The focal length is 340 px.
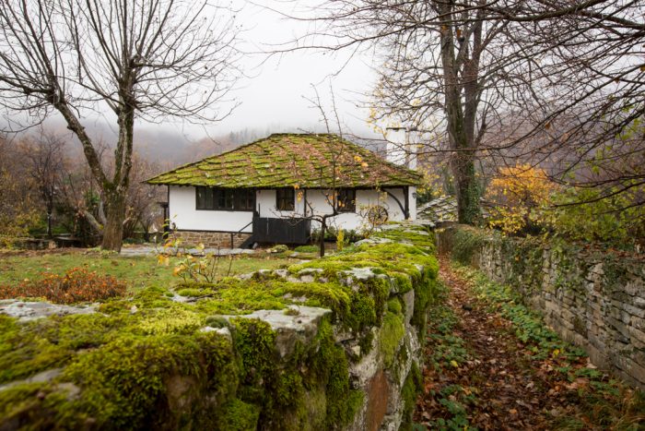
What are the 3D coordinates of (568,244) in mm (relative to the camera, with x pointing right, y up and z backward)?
(4481, -521, -6289)

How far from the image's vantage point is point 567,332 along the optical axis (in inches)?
232

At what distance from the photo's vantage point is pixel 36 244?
1688 centimetres

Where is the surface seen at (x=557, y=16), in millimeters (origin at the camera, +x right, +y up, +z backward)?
(1948, 1647, -2852)

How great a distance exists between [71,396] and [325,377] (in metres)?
1.08

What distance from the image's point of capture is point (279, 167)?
16594 mm

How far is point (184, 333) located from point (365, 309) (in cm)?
122

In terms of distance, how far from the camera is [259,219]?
15.7m

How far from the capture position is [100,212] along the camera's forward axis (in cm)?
1881

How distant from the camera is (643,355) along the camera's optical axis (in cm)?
428

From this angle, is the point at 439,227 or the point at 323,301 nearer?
the point at 323,301

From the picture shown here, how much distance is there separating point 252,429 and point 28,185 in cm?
2742

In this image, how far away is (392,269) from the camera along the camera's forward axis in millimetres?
2949

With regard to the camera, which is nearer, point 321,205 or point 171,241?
point 171,241

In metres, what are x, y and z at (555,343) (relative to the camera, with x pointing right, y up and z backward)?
(3.90, -2.15, -5.78)

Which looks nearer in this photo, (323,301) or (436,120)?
(323,301)

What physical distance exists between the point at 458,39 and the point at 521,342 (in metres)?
5.02

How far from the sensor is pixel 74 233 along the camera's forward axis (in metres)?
19.9

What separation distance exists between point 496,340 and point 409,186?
9961 mm

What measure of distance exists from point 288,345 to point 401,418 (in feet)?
6.62

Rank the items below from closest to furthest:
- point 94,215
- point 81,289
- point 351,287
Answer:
1. point 351,287
2. point 81,289
3. point 94,215

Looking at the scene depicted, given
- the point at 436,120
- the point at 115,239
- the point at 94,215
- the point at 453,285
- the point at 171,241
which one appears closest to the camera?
the point at 171,241

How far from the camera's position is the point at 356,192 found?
16.0 meters
